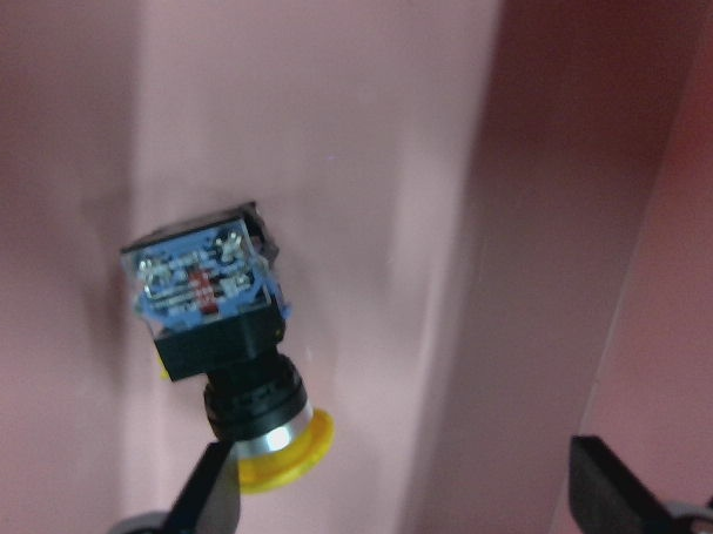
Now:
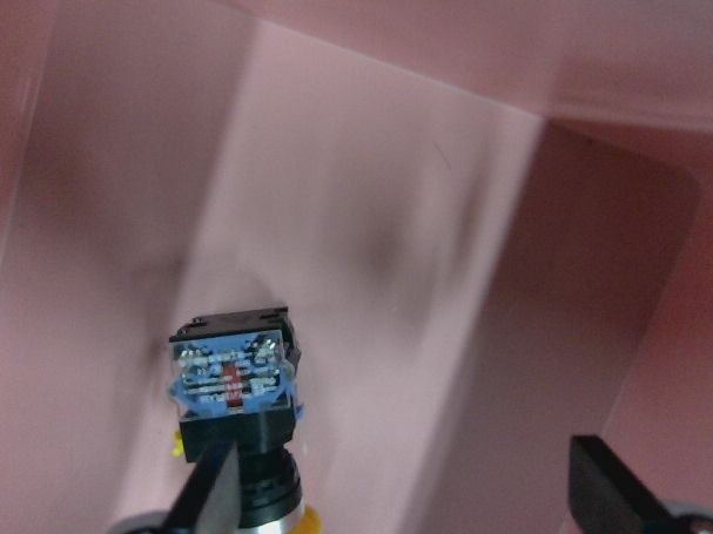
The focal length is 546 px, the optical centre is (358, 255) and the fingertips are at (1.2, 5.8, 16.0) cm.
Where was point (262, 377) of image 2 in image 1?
[232, 276]
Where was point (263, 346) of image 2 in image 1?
[228, 242]
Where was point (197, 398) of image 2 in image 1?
[167, 311]
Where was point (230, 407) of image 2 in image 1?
[206, 315]
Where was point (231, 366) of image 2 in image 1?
[196, 270]
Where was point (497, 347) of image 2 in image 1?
[496, 215]
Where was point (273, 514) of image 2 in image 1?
[276, 420]
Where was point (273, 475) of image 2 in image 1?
[270, 381]
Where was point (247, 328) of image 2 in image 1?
[204, 224]
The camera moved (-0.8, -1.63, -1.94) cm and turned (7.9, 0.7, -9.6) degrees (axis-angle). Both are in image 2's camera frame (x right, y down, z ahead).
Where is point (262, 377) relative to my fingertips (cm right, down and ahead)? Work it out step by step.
Same point in image 1: (232, 276)
Lens distortion: small
Corrected for the turn = (232, 276) rotated by (-7.9, -0.7, 9.6) degrees = (215, 330)
Parallax in x = 215 − 262 = -47 px
Pixels from centre = 215 − 358 = -143 px
Depth = (focal length × move right − pixels from centre × move ahead) ÷ parallax = (546 × (-0.8) − (-143) × (-1.94)) ÷ (-47) = (-436.8 − 277.42) ÷ (-47) = -714.22 ÷ (-47) = 15.2 cm
Right of the camera = (x − centre x) × depth ÷ focal length = (262 − 358) × 15.2 ÷ 546 = -2.7 cm
Down from the camera = (y − centre y) × depth ÷ focal length = (377 − 255) × 15.2 ÷ 546 = 3.4 cm
Offset = (right, down, depth) − fingertips = (-2.7, 3.4, 15.2) − (1.2, 5.8, 16.0) = (-3.9, -2.4, -0.8) cm
If I closed now, would that point be between the fingertips? no
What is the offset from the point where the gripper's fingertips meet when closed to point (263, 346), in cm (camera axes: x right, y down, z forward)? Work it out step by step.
Same point in image 1: (228, 242)
Lens distortion: small
Corrected for the turn = (228, 242) rotated by (-7.9, -0.7, 9.6) degrees = (218, 295)
Parallax in y = 295 − 346 = -51 px
Pixels from centre = 295 − 255 = 40 px
Depth = (focal length × move down − pixels from centre × move ahead) ÷ parallax = (546 × (-1.63) − 40 × (-1.94)) ÷ (-51) = (-889.98 − (-77.6)) ÷ (-51) = -812.38 ÷ (-51) = 15.9 cm
Right of the camera = (x − centre x) × depth ÷ focal length = (263 − 358) × 15.9 ÷ 546 = -2.8 cm
Down from the camera = (y − centre y) × depth ÷ focal length = (346 − 255) × 15.9 ÷ 546 = 2.7 cm
Offset = (right, down, depth) − fingertips = (-2.8, 2.7, 15.9) − (1.2, 5.8, 16.0) = (-4.0, -3.1, -0.1) cm
If I closed now, would that point be between the fingertips? no
